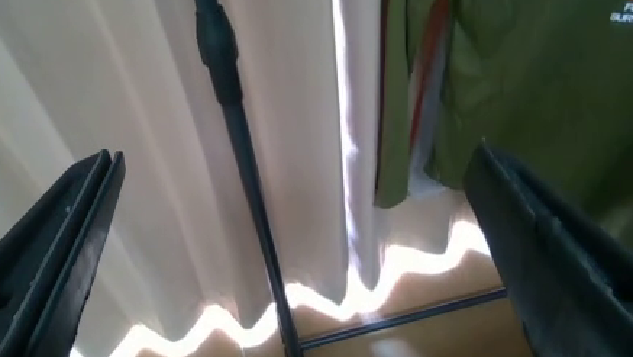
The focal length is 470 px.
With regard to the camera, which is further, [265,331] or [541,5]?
[265,331]

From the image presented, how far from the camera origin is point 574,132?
72.5 centimetres

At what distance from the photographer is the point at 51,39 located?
576 mm

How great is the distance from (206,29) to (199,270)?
0.686 m

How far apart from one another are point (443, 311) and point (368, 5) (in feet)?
2.382

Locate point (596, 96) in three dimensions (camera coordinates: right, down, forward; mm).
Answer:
(365, -108, 675)

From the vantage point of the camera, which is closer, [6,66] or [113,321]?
[6,66]

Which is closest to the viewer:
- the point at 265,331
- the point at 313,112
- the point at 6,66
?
the point at 6,66

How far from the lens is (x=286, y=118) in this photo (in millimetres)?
786

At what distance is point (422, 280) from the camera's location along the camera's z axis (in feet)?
3.808

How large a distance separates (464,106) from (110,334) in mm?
866

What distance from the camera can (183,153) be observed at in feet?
2.476

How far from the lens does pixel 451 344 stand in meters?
1.061

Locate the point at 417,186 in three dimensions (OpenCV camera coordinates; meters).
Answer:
(0.197, 0.017, 0.985)

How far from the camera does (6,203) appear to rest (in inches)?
28.51

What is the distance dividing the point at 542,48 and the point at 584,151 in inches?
6.65

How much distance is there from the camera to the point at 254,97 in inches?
28.89

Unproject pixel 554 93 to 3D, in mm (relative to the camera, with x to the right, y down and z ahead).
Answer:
(327, -118, 708)

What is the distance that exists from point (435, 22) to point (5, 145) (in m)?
0.676

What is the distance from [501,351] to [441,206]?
32.8 centimetres

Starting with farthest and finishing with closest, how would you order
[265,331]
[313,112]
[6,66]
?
[265,331] → [313,112] → [6,66]

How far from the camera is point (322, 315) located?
111.0 cm

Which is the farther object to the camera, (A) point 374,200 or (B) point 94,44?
(A) point 374,200
